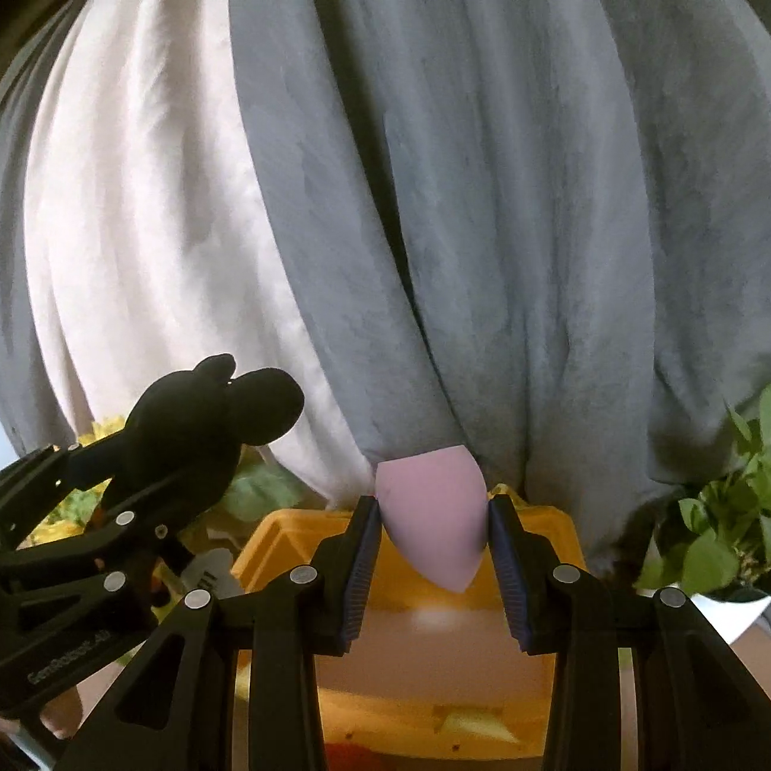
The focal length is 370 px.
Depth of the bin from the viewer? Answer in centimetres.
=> approx. 32.8 cm
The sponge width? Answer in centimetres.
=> approx. 3.2 cm
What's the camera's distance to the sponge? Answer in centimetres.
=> approx. 10.4 cm
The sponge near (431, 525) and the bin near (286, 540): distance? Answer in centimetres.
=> approx. 28.4 cm
